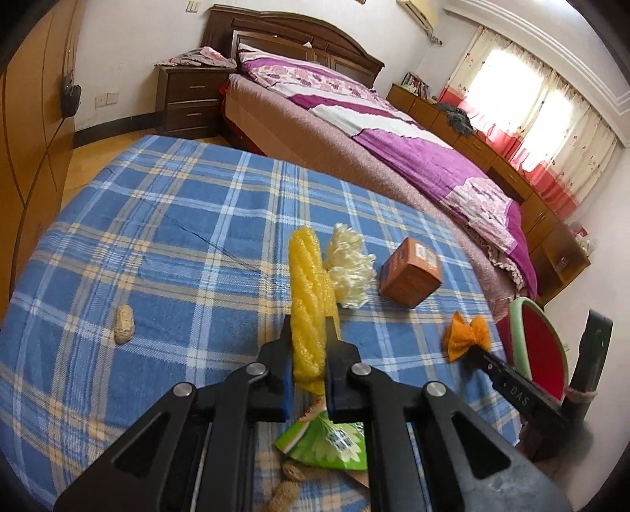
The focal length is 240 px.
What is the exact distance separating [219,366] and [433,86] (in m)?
3.915

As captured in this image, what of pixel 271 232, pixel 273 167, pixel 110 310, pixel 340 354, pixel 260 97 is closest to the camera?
pixel 340 354

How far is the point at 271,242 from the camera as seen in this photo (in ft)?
0.751

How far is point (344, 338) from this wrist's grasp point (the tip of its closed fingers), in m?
0.071

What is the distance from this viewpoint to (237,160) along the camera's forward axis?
301mm

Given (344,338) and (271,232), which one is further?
(271,232)

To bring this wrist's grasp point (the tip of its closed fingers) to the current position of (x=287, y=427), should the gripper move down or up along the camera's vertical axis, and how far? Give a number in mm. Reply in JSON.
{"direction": "down", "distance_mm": 72}

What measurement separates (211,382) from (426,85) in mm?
3913

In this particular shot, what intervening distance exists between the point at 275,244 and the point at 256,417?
179 mm

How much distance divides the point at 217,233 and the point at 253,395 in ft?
0.574

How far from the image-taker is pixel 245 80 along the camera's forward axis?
113.3 cm

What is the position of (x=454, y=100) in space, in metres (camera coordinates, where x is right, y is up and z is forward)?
(1.919, 2.160, 2.314)

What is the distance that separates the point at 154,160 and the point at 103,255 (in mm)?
158

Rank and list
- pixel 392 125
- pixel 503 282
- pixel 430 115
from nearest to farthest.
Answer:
pixel 503 282 < pixel 392 125 < pixel 430 115

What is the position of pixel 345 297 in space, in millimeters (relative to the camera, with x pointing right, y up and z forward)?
(26, -29, 184)

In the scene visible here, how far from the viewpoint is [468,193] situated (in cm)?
71.4

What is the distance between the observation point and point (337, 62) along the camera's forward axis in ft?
5.853

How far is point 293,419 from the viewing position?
13.2 centimetres

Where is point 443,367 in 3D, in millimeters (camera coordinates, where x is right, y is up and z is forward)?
(133, -108, 202)

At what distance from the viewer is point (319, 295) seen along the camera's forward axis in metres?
0.109

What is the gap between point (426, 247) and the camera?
230 millimetres

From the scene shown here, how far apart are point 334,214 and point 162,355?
0.790 feet

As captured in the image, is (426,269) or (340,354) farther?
(426,269)

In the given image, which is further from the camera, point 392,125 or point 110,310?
point 392,125

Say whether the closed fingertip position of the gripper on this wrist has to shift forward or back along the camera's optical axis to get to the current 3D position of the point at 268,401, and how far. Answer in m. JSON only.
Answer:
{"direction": "back", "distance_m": 0.067}

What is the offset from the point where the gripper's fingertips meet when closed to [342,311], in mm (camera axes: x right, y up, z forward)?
(26, -9, 75)

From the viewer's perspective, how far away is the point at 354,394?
0.068 meters
